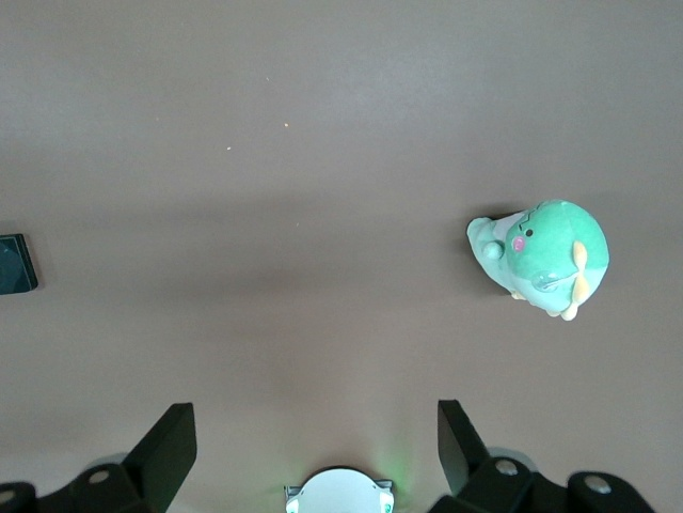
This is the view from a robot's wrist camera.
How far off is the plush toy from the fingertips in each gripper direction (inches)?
8.8 inches right, 1.4 inches up, 10.6 inches forward.

